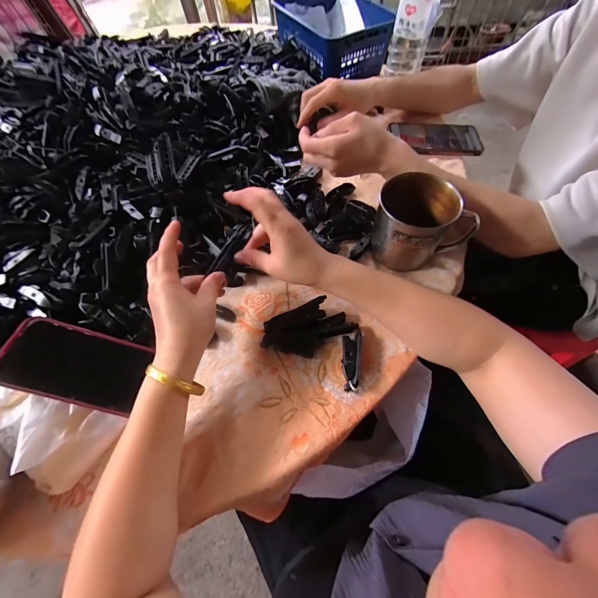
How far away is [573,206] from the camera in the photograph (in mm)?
340

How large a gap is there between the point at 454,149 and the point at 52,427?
0.672 m

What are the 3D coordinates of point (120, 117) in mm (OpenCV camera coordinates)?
(-274, -278, 430)

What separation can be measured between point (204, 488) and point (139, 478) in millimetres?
76

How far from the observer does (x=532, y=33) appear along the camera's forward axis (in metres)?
0.420

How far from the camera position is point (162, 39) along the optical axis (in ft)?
2.219

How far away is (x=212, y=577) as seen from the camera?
0.810 m

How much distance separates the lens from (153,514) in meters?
0.244

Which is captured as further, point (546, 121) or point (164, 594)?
point (546, 121)

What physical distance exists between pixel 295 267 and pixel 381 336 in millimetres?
141

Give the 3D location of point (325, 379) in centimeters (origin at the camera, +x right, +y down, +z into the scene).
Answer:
(3.1, 9.5, 33.2)

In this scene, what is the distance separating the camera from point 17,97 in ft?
1.489

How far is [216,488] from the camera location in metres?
0.289

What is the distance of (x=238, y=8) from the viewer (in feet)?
4.413

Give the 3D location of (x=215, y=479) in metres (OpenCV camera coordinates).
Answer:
(-0.086, 0.188, 0.292)

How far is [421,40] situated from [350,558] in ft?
2.379

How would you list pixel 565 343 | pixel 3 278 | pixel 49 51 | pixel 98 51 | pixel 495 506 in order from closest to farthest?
1. pixel 495 506
2. pixel 3 278
3. pixel 49 51
4. pixel 98 51
5. pixel 565 343

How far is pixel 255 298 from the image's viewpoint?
382 millimetres

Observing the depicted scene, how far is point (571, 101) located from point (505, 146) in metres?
0.920

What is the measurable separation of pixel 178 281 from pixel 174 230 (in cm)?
5.7

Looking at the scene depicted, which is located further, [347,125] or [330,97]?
[330,97]

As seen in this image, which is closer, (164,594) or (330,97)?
(164,594)

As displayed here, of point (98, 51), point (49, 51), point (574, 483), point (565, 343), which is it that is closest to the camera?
point (574, 483)
